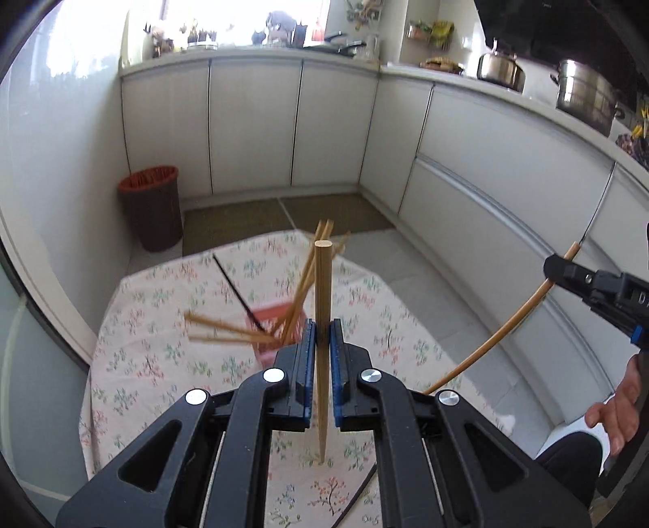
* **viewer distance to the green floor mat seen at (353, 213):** 127.0 centimeters.
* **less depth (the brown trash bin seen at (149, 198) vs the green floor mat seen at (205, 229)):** The brown trash bin.
